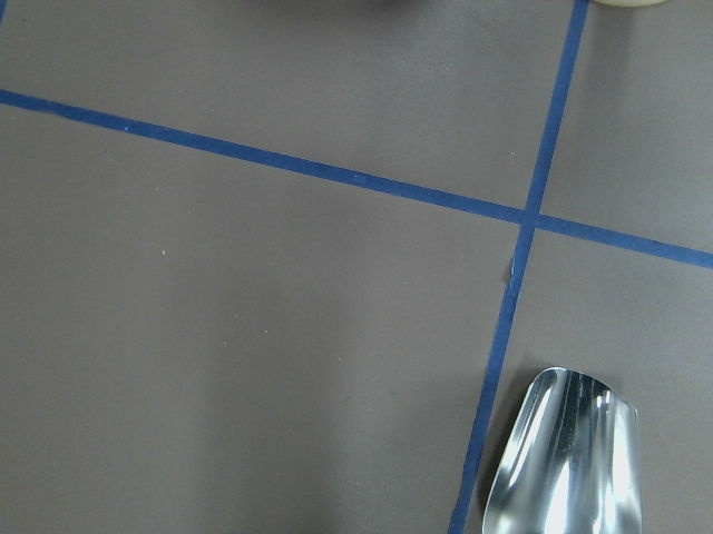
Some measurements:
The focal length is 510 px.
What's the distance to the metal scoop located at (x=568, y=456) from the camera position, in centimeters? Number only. 33
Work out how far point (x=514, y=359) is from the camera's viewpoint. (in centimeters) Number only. 35
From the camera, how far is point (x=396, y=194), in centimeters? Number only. 35
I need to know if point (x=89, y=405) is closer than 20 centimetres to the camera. no
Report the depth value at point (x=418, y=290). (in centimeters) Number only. 35
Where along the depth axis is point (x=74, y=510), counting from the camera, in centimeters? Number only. 36
